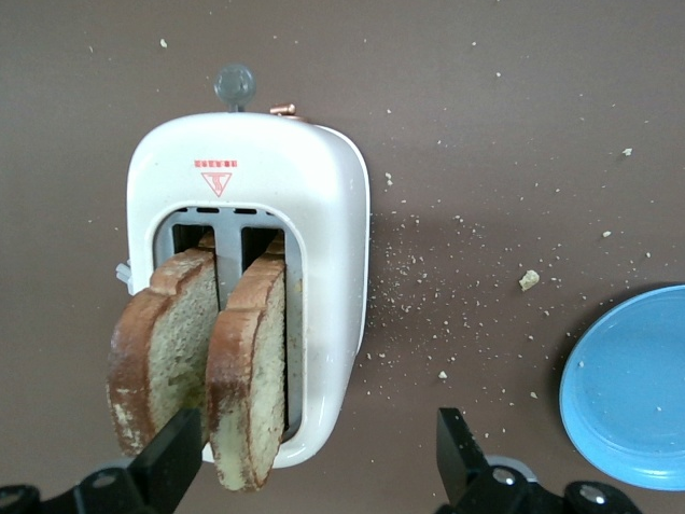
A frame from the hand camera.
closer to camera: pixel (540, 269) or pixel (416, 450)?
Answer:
pixel (540, 269)
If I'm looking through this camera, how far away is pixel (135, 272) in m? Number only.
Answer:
0.249
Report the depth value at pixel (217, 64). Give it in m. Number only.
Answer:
0.372
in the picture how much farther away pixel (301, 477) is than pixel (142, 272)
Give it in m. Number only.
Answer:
0.212
